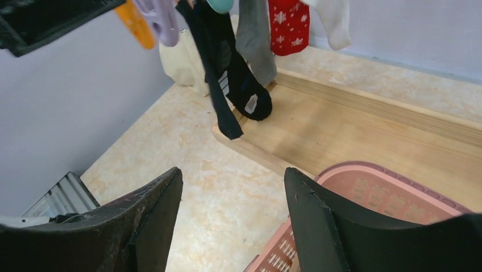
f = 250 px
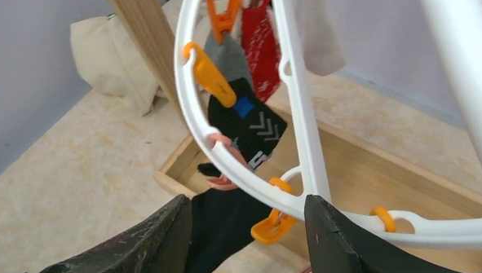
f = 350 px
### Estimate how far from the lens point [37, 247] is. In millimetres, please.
622 mm or so.

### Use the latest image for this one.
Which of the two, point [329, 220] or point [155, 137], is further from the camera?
Point [155, 137] is the more distant one.

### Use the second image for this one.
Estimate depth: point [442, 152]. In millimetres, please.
The camera is 609 mm from point [442, 152].

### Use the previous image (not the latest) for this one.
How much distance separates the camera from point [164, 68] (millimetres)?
747 mm, roughly.

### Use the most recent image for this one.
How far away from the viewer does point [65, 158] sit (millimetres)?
Roughly 713 mm.

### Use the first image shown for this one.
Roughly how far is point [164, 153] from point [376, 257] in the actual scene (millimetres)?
My estimate is 649 mm.

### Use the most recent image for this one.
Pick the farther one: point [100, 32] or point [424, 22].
Point [100, 32] is more distant.

